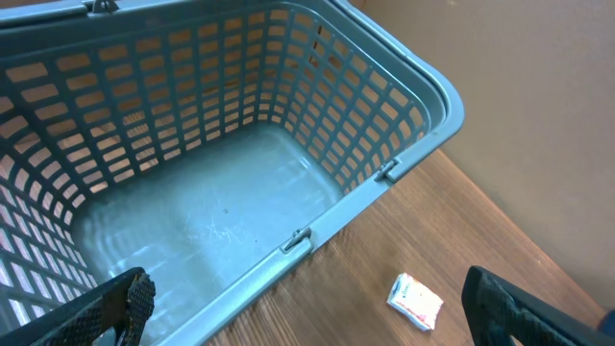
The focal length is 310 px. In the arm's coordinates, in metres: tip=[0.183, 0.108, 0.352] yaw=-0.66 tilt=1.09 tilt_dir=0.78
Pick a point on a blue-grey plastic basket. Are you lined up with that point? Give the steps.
Blue-grey plastic basket: pixel (216, 121)
Where the gripper would land, going straight down: below the image
Error right in the image: about -0.077 m
Error up in the image: about 0.324 m
Image right, in the arm's axes = (cos(yaw), sin(yaw)) = (cos(-0.66), sin(-0.66)) = (0.790, -0.613)
Image up, in the arm's axes = (-sin(yaw), cos(yaw)) = (0.613, 0.790)
Move = error right * image right + error up * image up = -0.077 * (0.790, -0.613) + 0.324 * (0.613, 0.790) = (0.138, 0.303) m
New position = tip + move = (0.183, 0.108) + (0.138, 0.303) = (0.321, 0.411) m
Distance to move = sqrt(0.138^2 + 0.303^2) = 0.333 m
Lined up (within 0.02 m)? 0.333 >= 0.02, so no
